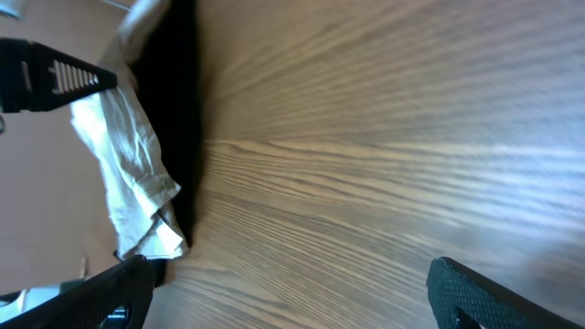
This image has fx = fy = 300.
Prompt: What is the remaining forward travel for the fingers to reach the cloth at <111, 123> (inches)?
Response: about 10.8 in

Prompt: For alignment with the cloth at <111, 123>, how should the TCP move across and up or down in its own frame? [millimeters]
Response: 220 mm to the left / 34 mm down

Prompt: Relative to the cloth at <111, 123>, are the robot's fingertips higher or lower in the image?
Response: lower

